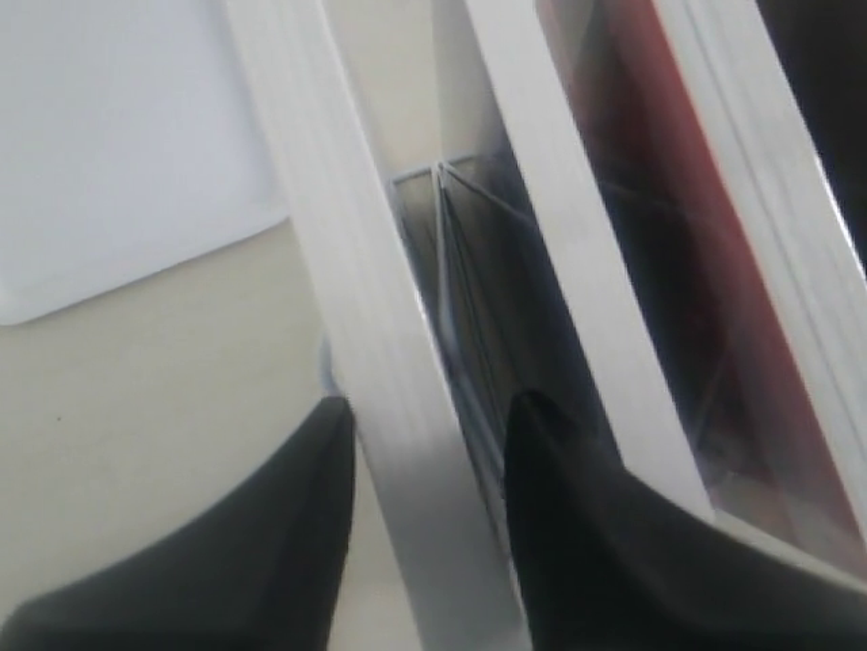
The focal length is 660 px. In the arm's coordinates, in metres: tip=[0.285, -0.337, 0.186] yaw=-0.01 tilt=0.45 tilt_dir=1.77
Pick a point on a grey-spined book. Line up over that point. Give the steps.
Grey-spined book: pixel (379, 339)
Spot straight below the gripper: (440, 473)
Gap right in the image ≈ -0.010 m
Gap up in the image ≈ 0.024 m
Image right, in the arm's axes = (cos(yaw), sin(yaw)) = (cos(-0.01), sin(-0.01)) = (1.000, -0.010)
Image up, in the arm's axes = (-sin(yaw), cos(yaw)) = (0.010, 1.000)
Move = gap right · image right + gap up · image up = -0.010 · (1.000, -0.010) + 0.024 · (0.010, 1.000) = (-0.010, 0.024) m
New position = tip + move = (0.285, -0.337) + (-0.010, 0.024) = (0.275, -0.313) m
Length of the move = √((-0.010)² + 0.024²) = 0.026 m
Lined up before the move (within 0.02 m)? 0.026 ≥ 0.02, so no
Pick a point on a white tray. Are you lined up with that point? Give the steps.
White tray: pixel (122, 134)
Spot straight below the gripper: (440, 473)
Gap right in the image ≈ -0.186 m
Gap up in the image ≈ 0.135 m
Image right, in the arm's axes = (cos(yaw), sin(yaw)) = (cos(-0.01), sin(-0.01)) = (1.000, -0.010)
Image up, in the arm's axes = (-sin(yaw), cos(yaw)) = (0.010, 1.000)
Move = gap right · image right + gap up · image up = -0.186 · (1.000, -0.010) + 0.135 · (0.010, 1.000) = (-0.185, 0.137) m
New position = tip + move = (0.285, -0.337) + (-0.185, 0.137) = (0.100, -0.200) m
Length of the move = √((-0.185)² + 0.137²) = 0.230 m
Lined up (within 0.02 m)? 0.230 ≥ 0.02, so no
